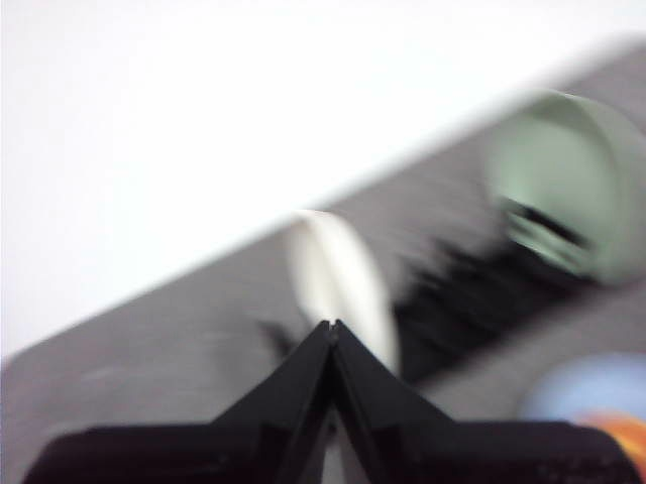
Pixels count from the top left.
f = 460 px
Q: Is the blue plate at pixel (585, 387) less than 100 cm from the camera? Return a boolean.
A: true
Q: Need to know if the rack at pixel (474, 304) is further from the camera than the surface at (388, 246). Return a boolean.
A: false
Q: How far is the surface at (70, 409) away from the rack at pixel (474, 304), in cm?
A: 54.5
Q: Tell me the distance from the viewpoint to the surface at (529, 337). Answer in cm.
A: 49.7
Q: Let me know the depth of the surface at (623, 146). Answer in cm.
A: 45.9
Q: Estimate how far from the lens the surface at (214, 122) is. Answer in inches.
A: 28.0
